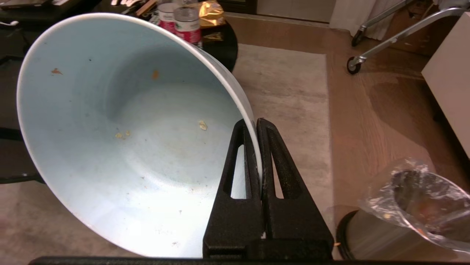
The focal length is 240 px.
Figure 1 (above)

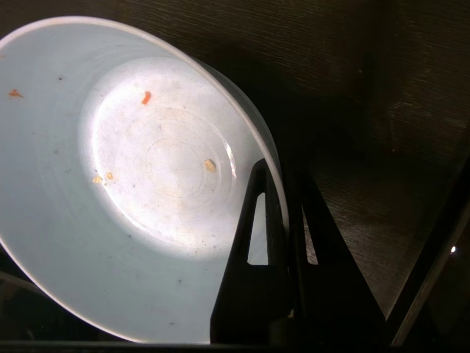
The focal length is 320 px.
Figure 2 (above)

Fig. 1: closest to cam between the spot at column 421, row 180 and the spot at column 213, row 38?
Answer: the spot at column 421, row 180
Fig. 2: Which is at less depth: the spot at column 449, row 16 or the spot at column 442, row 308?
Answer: the spot at column 449, row 16
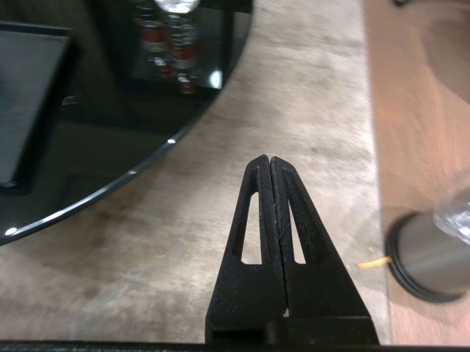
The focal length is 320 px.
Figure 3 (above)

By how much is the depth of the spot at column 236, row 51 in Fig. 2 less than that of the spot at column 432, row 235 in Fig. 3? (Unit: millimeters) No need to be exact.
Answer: 504 mm
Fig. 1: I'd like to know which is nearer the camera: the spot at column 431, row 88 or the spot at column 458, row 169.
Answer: the spot at column 458, row 169
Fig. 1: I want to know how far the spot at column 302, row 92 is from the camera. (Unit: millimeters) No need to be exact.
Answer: 1321 mm
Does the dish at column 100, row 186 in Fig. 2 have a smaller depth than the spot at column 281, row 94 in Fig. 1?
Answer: yes
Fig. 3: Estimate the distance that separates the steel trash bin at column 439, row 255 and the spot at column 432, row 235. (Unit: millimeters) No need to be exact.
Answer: 43 mm
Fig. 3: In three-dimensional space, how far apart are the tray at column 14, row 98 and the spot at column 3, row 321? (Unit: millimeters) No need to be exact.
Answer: 550 mm
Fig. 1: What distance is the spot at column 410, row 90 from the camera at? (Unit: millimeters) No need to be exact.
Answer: 1391 mm
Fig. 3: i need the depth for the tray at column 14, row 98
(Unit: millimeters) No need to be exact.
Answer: 401 mm
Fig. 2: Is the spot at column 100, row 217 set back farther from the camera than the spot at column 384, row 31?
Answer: yes
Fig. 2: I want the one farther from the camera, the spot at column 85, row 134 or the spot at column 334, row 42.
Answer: the spot at column 85, row 134
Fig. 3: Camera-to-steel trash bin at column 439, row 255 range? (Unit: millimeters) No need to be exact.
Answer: 641 mm
